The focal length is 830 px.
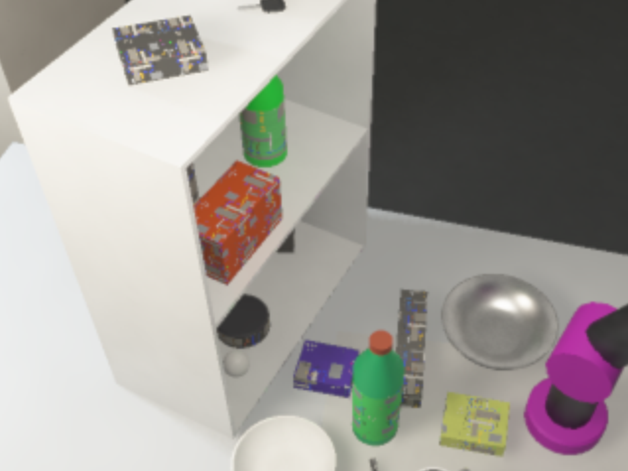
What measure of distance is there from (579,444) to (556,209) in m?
1.546

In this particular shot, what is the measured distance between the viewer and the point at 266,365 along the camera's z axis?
1.256 meters

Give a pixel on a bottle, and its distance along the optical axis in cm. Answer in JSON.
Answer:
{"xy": [376, 391], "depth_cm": 105.8}

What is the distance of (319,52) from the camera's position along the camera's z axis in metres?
1.176

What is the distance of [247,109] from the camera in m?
1.104

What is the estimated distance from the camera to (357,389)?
3.555 feet

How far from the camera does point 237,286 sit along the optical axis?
1030mm

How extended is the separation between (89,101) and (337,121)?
45.6 cm

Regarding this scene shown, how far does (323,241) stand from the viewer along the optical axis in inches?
56.07

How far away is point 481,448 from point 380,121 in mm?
1858

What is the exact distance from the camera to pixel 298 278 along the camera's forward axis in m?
1.369

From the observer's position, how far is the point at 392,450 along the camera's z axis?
1.160m

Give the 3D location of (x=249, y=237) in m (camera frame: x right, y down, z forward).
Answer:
(-0.078, 0.004, 1.035)

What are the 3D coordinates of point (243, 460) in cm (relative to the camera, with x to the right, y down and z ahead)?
(-9.6, 30.9, 113.7)

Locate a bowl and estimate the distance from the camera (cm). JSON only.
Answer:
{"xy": [282, 462], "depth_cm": 115.0}
